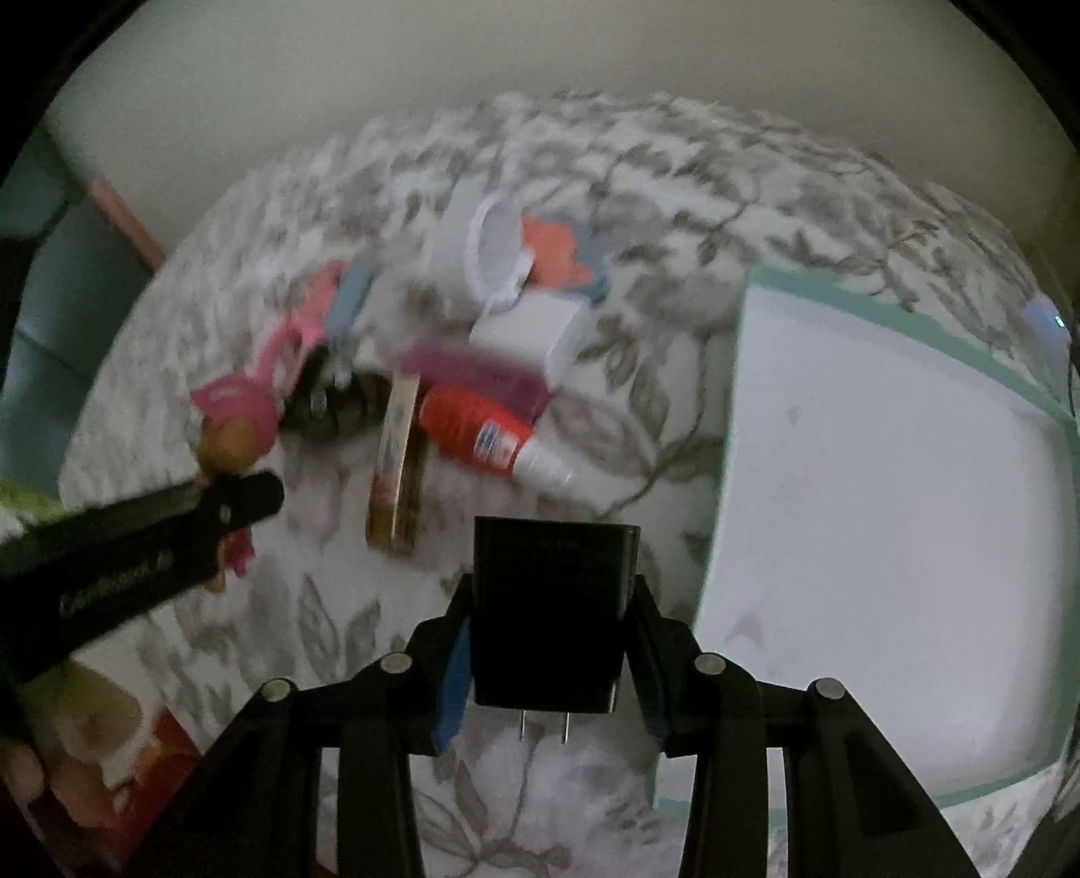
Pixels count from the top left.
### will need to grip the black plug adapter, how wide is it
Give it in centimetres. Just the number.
3.9

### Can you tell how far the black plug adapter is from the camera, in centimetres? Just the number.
10.0

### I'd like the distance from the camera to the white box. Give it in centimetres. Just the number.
17.6

